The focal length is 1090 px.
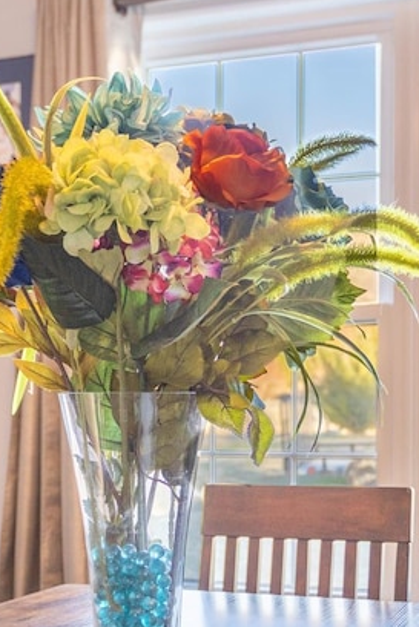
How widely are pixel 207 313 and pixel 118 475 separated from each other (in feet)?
0.69

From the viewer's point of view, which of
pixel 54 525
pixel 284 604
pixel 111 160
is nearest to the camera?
pixel 111 160

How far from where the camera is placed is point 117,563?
1.21m

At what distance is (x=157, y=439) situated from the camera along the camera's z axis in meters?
1.22

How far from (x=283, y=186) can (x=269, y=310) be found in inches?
5.7

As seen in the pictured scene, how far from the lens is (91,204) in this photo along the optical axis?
113 centimetres

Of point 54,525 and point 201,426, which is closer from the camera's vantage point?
point 201,426

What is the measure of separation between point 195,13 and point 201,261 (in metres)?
2.23

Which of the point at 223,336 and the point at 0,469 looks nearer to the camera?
the point at 223,336

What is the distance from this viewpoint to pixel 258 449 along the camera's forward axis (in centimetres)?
137

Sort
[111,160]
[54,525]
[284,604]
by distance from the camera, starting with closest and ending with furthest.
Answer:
[111,160] → [284,604] → [54,525]

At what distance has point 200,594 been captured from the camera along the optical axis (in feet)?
6.28

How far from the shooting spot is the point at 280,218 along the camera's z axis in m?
1.30

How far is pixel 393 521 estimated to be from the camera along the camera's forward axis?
2.01 metres

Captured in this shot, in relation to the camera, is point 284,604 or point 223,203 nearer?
point 223,203

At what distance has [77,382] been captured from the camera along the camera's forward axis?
1.27 m

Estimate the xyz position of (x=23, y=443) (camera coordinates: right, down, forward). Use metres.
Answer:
(-0.54, 0.38, 3.14)

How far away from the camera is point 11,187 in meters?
1.14

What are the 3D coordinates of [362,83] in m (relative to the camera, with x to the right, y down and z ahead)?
(0.44, -0.65, 3.19)

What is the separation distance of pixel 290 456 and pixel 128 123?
208cm

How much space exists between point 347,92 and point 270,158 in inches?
81.7

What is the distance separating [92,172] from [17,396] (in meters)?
0.35

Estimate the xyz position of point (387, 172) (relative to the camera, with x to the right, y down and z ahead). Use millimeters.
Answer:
(496, -388, 3082)
